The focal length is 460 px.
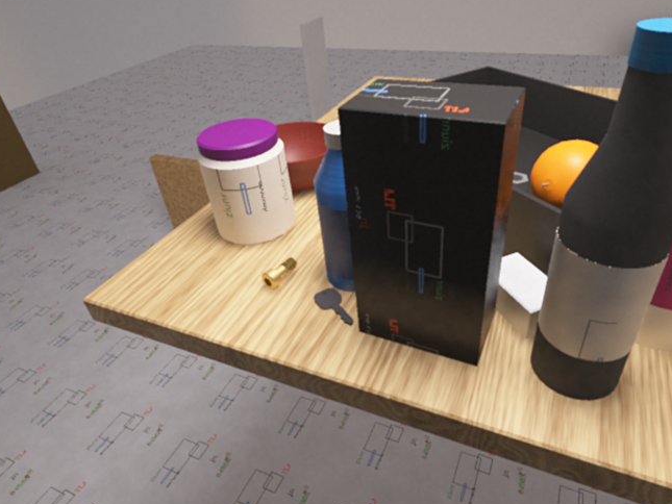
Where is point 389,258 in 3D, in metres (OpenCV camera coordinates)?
(0.038, 0.004, 0.324)

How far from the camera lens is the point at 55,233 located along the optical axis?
240.0cm

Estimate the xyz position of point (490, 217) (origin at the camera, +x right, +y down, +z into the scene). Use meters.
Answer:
(0.091, -0.021, 0.268)

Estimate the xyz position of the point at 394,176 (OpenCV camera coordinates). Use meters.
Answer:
(0.036, -0.047, 0.283)

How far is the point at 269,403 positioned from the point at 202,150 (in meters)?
1.128

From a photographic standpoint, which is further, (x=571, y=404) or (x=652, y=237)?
(x=571, y=404)

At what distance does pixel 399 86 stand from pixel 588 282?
166 mm

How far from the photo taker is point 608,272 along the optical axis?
24.9 cm

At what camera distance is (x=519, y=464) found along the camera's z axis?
1.190m

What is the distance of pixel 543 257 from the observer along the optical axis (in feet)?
1.306

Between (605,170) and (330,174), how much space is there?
0.198 m

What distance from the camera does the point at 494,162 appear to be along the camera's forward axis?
0.248m

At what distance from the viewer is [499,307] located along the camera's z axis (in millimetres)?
382

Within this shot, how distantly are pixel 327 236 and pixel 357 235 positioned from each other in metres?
0.081

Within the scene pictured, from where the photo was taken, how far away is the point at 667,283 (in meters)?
0.307

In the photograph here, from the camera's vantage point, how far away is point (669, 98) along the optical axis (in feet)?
0.673

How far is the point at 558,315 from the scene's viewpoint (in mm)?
288

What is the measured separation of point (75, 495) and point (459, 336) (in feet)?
4.403

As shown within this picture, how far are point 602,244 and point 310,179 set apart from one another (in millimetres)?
372
